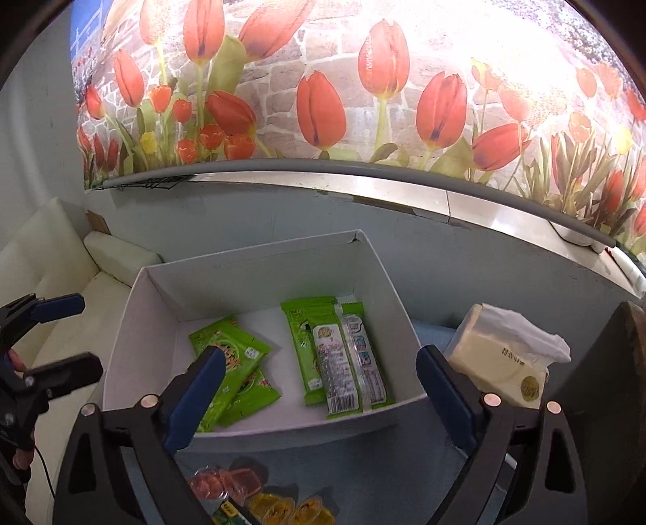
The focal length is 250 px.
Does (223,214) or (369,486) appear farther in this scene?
(223,214)

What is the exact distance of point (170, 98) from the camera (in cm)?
26.3

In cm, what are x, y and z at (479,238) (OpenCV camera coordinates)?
(23.2, -5.8, 30.1)

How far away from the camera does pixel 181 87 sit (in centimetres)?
24.8

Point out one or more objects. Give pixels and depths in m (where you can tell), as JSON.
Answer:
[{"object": "tissue pack", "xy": [500, 363], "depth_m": 0.199}, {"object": "white sofa", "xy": [52, 279]}, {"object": "white cardboard box", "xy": [250, 279], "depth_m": 0.311}]

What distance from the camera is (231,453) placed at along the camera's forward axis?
8.67 inches

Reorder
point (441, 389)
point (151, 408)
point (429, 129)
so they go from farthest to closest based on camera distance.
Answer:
point (429, 129)
point (441, 389)
point (151, 408)

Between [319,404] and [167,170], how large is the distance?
44.7 cm

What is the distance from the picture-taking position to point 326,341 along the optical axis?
0.929ft

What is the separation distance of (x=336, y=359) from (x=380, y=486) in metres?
0.161

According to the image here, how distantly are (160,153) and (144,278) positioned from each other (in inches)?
9.97

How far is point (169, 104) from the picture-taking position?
27.2 cm

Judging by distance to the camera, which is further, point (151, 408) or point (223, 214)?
point (223, 214)

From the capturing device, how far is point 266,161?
1.028ft

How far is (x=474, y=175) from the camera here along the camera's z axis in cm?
24.7

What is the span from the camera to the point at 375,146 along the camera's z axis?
0.875 ft

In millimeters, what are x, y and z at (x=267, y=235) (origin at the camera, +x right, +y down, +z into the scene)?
(-97, -82, 456)

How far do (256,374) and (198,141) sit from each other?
0.352 metres
